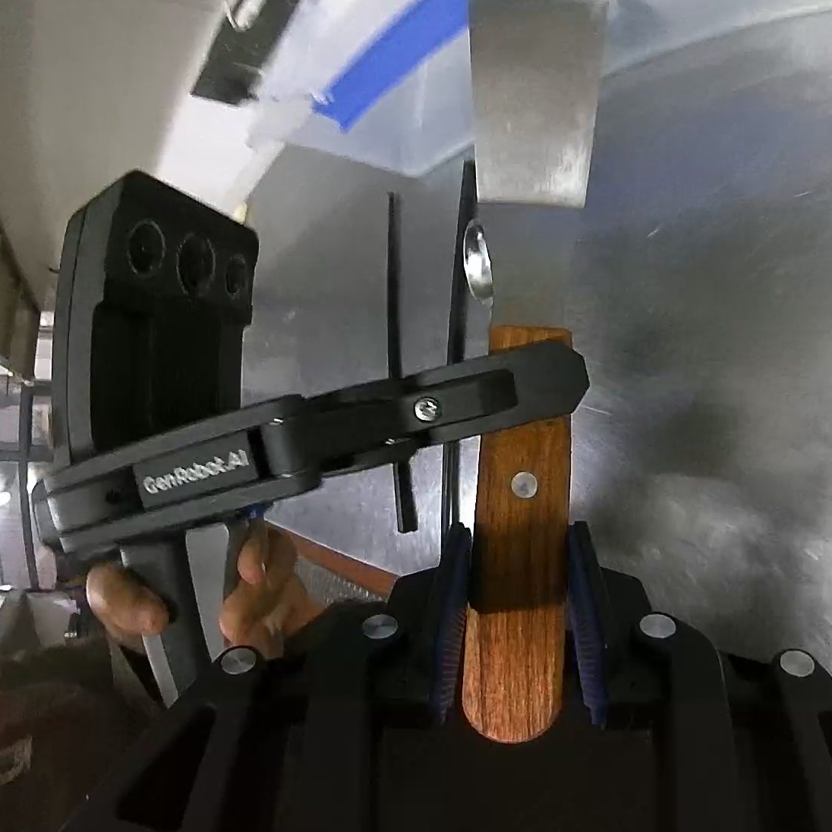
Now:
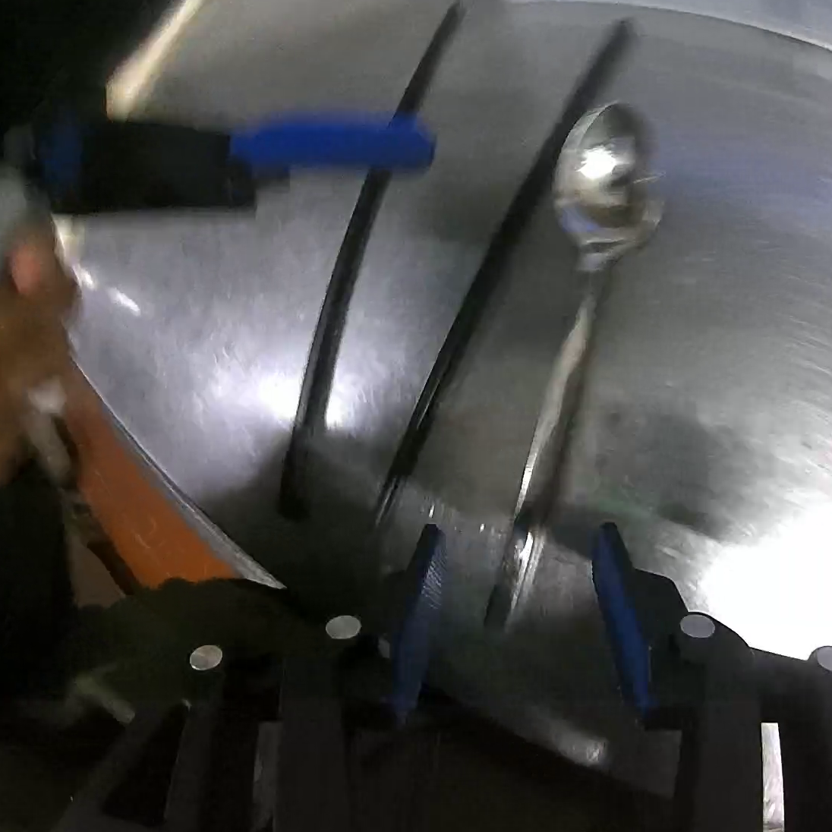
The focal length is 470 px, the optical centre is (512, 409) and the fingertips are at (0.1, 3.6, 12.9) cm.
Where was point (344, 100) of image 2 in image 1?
[360, 280]
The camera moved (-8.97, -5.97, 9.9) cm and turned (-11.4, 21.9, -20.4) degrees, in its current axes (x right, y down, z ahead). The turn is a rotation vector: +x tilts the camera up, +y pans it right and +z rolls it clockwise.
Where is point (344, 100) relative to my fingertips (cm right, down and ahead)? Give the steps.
In image 1: (360, 280)
Lens distortion: too large to triangulate
Depth by eye ≈ 20.5 cm
Right of the camera ≈ -9.2 cm
Down from the camera ≈ -17.0 cm
Offset = (right, down, depth) - fingertips = (-9.2, -17.0, 20.5) - (0.1, 3.6, 12.9) = (-9.3, -20.6, 7.6) cm
Between the fingers? no
